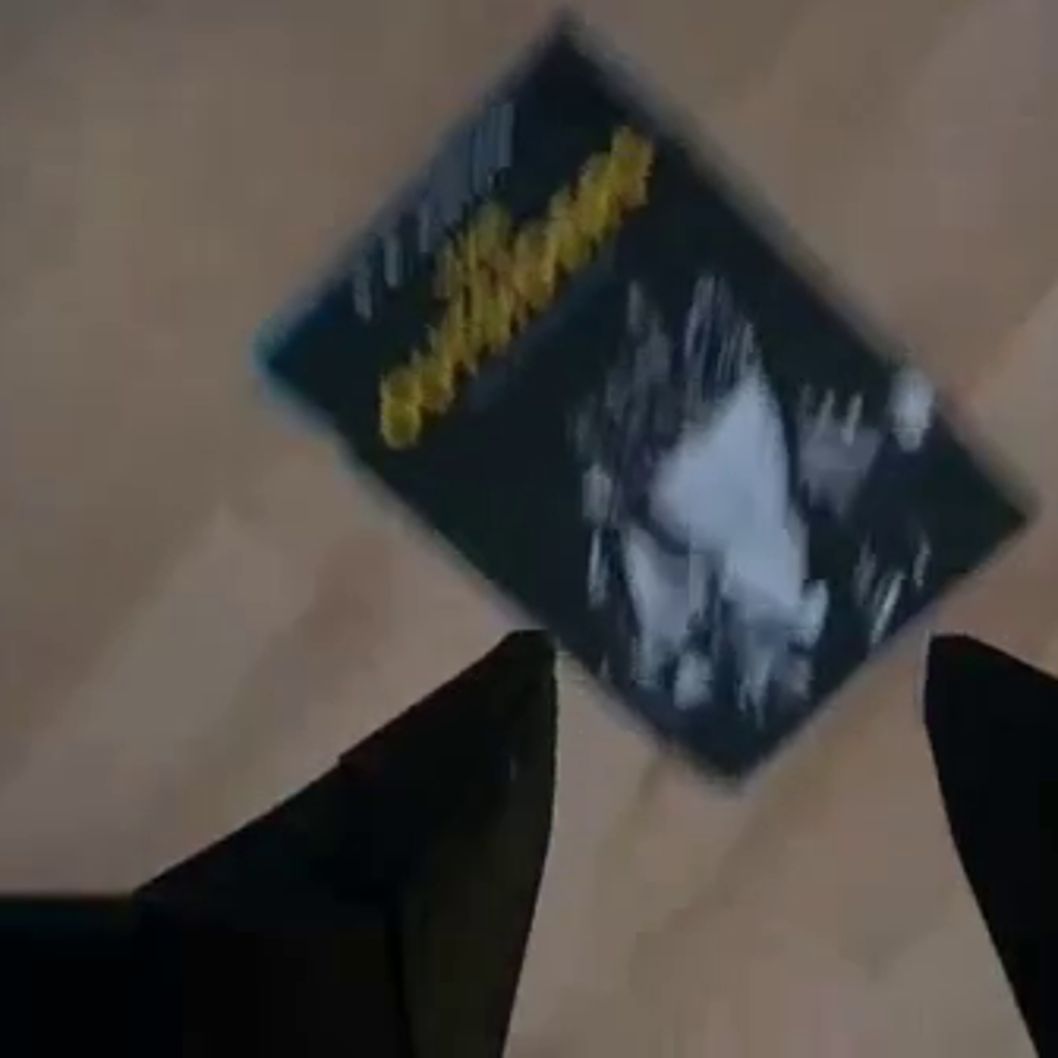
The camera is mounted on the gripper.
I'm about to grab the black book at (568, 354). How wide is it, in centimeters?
13.6 cm
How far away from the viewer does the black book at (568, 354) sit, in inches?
12.3 in
